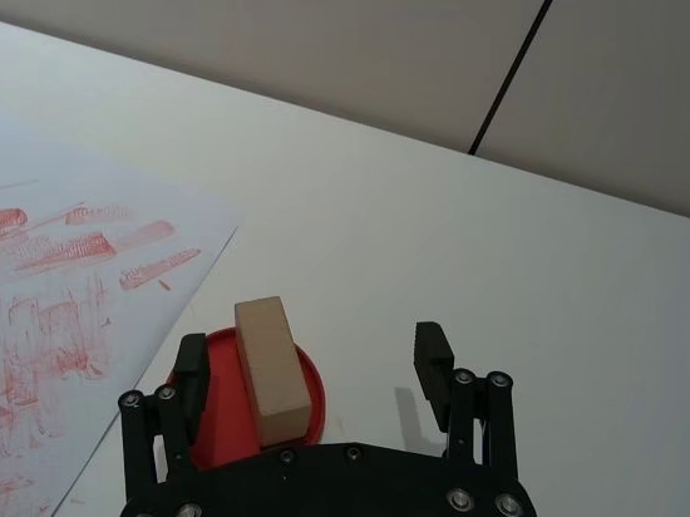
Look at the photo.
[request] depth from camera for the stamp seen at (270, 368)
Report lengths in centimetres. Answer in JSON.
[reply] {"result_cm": 17.0}
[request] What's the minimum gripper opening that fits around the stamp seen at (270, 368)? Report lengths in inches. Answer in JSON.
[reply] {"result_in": 0.8}
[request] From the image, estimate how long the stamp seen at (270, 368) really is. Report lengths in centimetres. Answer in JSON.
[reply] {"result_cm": 5.2}
